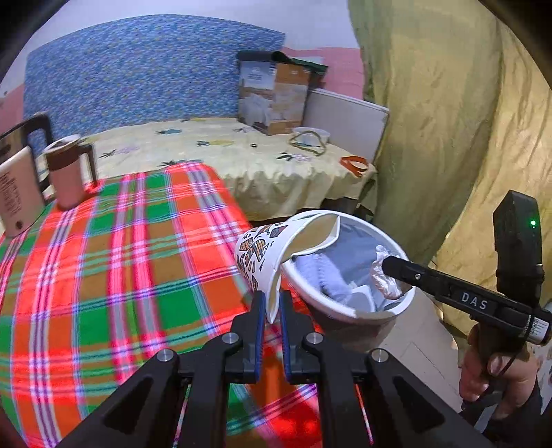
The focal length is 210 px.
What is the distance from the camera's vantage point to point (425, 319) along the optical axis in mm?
855

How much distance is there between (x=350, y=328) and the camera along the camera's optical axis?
0.826 ft

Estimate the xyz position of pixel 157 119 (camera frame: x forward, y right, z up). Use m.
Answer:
(1.086, -0.773, 0.819)

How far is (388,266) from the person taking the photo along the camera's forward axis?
168 millimetres

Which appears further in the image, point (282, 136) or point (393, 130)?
point (282, 136)

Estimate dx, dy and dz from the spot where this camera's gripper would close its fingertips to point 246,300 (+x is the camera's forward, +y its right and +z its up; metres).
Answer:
(0.097, -0.030, -0.030)

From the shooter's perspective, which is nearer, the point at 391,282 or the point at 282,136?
the point at 391,282

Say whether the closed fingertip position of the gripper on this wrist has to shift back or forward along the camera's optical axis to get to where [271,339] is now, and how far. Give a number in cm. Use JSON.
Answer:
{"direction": "forward", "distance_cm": 6.6}

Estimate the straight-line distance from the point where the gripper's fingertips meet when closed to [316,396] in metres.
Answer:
0.117

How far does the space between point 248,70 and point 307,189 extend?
99.5 cm

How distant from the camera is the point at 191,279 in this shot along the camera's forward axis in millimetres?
232

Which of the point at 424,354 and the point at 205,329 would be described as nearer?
the point at 205,329

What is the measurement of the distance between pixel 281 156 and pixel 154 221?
65.3 centimetres

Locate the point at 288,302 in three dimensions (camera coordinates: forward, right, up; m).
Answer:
(0.105, 0.007, -0.031)

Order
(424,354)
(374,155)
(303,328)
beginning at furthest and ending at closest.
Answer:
(374,155), (424,354), (303,328)

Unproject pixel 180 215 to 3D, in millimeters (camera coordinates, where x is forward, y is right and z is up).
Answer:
(317, -151, 42)

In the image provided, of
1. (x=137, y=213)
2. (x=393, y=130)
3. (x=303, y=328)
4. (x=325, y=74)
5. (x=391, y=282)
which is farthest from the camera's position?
(x=325, y=74)

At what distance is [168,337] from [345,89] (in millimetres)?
1489

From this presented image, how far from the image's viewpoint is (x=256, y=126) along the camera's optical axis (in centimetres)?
127.1

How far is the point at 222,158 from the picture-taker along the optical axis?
73.7 centimetres

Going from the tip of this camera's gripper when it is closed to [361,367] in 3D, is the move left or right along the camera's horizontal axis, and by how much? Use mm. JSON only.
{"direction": "right", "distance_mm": 32}

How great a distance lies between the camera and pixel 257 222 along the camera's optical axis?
80.6 cm

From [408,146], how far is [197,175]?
0.945m

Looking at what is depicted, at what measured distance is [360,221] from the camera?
404mm

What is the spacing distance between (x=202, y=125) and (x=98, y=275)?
1.259 m

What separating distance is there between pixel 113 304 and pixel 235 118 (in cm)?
156.9

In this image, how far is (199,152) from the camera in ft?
2.514
